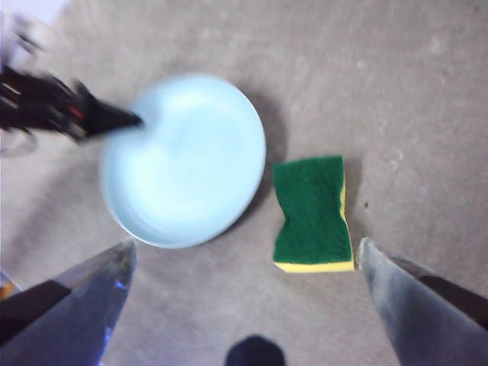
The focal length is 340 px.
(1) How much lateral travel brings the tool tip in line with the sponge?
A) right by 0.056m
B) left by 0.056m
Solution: A)
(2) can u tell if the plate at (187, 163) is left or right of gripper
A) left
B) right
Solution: A)
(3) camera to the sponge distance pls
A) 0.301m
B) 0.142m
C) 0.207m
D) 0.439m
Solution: A)
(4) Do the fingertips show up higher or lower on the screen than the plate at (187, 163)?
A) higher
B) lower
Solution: B)
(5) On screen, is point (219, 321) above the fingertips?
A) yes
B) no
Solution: B)
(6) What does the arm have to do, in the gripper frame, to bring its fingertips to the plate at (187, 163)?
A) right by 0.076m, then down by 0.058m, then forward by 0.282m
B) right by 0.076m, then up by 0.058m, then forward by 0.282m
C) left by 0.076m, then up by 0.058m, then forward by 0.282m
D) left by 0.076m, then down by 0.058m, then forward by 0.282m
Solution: D)
